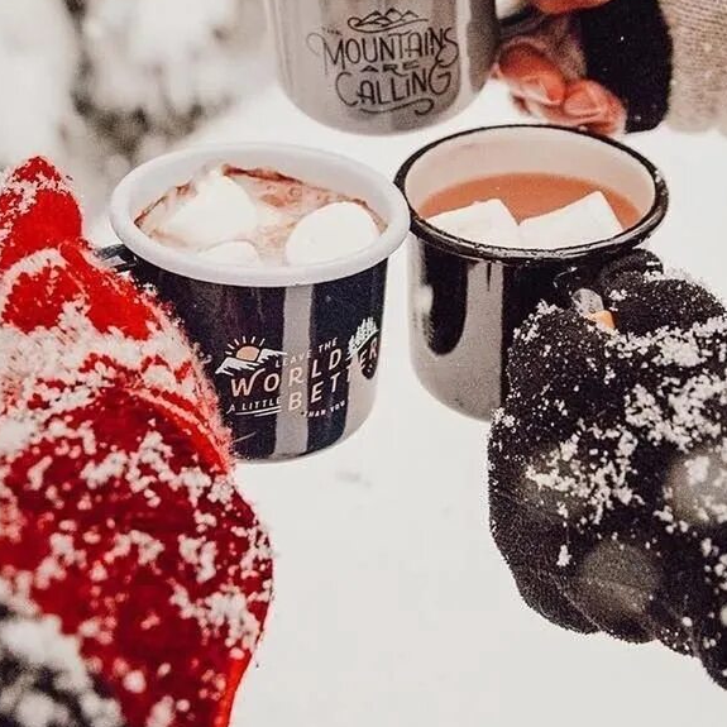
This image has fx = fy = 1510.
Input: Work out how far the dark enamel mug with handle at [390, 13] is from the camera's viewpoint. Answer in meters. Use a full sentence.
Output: The range from the camera to the dark enamel mug with handle at [390, 13] is 0.483 meters.
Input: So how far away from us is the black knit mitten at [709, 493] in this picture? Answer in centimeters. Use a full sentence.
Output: The camera is separated from the black knit mitten at [709, 493] by 38.2 centimeters.
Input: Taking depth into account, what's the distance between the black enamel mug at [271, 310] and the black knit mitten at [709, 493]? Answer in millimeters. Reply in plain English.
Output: Straight-line distance, the black enamel mug at [271, 310] to the black knit mitten at [709, 493]: 153 millimeters.
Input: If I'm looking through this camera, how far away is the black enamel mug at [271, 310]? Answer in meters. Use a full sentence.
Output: In camera coordinates, the black enamel mug at [271, 310] has a depth of 0.468 meters.
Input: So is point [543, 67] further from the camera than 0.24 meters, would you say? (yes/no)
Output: yes
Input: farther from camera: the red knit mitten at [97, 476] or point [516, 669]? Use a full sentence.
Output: Between the red knit mitten at [97, 476] and point [516, 669], the one lying at greater depth is point [516, 669].
